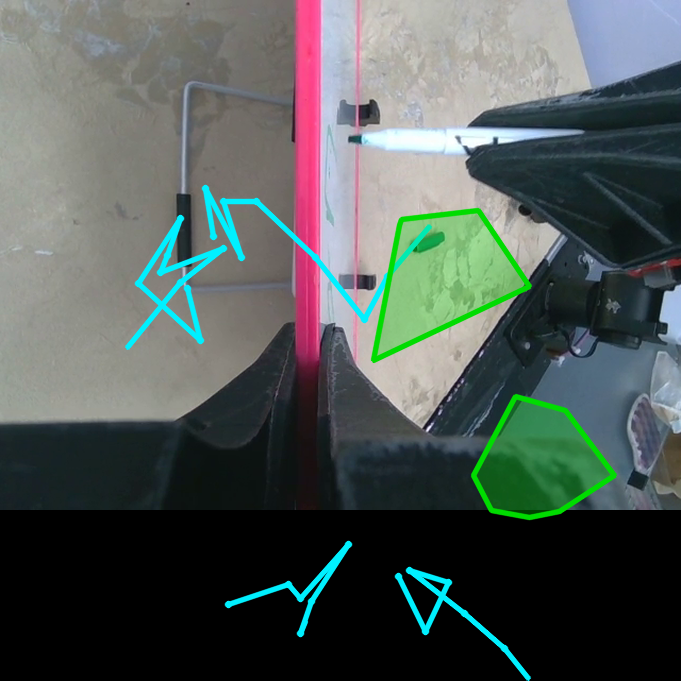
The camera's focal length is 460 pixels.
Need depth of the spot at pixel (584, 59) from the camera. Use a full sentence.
Measured from the camera, the spot at pixel (584, 59) is 65.6cm away.
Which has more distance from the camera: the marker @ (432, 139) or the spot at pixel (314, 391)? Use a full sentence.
Measured from the camera, the farther of the spot at pixel (314, 391) and the marker @ (432, 139) is the marker @ (432, 139).
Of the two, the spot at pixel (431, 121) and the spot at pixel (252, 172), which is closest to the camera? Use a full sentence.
Of the spot at pixel (252, 172) and the spot at pixel (431, 121), the one nearer the lens is the spot at pixel (252, 172).
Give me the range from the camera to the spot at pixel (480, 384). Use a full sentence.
Along the camera's viewing axis, the spot at pixel (480, 384) is 55.3cm out.
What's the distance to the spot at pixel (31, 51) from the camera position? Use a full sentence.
Seen from the camera, the spot at pixel (31, 51) lies at a depth of 27.4cm.
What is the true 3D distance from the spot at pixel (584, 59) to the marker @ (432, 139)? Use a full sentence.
The real-world distance between the spot at pixel (584, 59) and the marker @ (432, 139) is approximately 63.9cm.
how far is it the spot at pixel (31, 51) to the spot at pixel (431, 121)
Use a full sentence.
Between the spot at pixel (31, 51) and the spot at pixel (431, 121), the distance is 35.1cm.
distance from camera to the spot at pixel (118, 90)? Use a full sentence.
In camera coordinates, the spot at pixel (118, 90) has a depth of 30.4cm.
